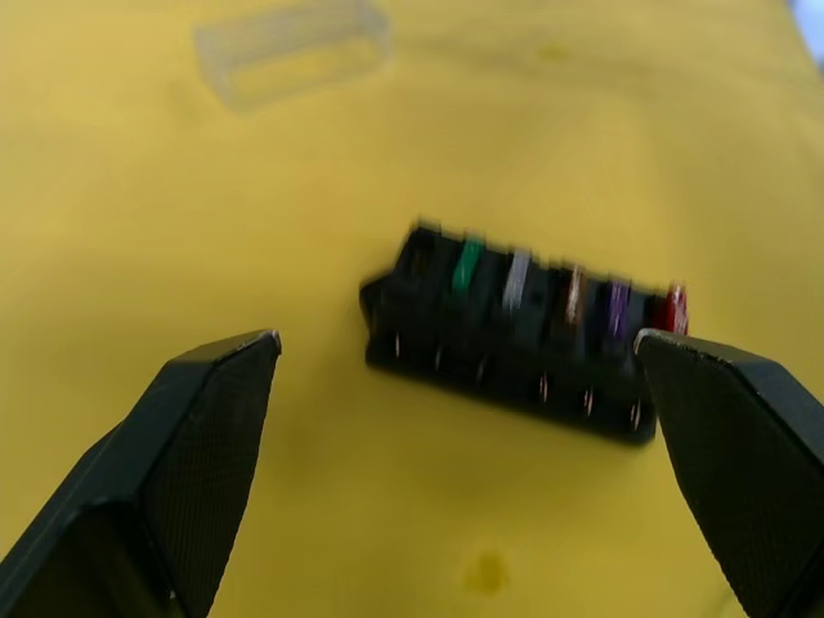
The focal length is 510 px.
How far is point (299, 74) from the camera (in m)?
0.254
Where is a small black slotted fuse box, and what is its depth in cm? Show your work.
Pixel: (477, 318)
Opposite edges: (498, 400), (536, 261)
Span in the image = sqrt((536 - 498)^2 + (400 - 261)^2) = 144 px
Actual span: about 4.4 cm
Depth = focal length * actual span / span in the image = 510 * 4.4 / 144 = 15.6 cm
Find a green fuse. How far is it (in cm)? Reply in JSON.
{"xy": [473, 247], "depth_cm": 15.3}
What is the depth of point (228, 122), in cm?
22.9
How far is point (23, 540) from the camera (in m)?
0.054
